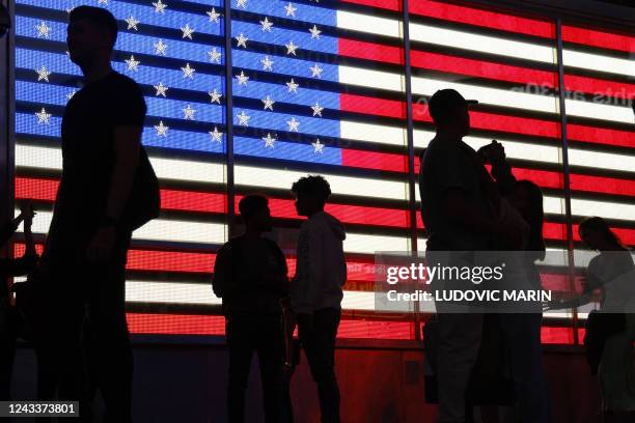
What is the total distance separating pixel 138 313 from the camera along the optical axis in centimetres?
793

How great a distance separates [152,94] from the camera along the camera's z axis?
8312 mm

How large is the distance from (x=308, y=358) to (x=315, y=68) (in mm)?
3391

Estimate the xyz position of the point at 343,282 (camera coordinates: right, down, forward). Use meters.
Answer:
(0.18, 0.48, 6.93)

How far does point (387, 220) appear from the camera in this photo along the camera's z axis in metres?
9.38

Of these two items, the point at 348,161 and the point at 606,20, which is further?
the point at 606,20

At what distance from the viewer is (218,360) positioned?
8.25 meters

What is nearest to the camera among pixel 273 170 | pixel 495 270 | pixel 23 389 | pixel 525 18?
pixel 495 270

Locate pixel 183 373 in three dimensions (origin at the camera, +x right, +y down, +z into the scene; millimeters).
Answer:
(-1045, 1263, 8062)

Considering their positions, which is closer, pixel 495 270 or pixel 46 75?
pixel 495 270

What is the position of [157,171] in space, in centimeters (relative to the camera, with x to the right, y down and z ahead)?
(-127, -32, 823)

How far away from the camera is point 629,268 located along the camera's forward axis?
7266 millimetres

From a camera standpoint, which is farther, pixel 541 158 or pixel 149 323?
pixel 541 158

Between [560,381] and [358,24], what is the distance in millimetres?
3917

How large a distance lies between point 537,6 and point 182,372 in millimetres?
5291

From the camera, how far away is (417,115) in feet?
32.0

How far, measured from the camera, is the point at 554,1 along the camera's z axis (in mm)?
10586

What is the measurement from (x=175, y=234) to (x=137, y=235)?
1.07 feet

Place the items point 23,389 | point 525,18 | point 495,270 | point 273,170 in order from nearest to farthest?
1. point 495,270
2. point 23,389
3. point 273,170
4. point 525,18

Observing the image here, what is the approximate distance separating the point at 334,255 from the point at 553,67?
4.79 m

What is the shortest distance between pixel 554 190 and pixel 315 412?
3591 millimetres

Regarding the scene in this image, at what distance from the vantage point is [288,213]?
8.85 metres

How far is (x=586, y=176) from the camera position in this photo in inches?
421
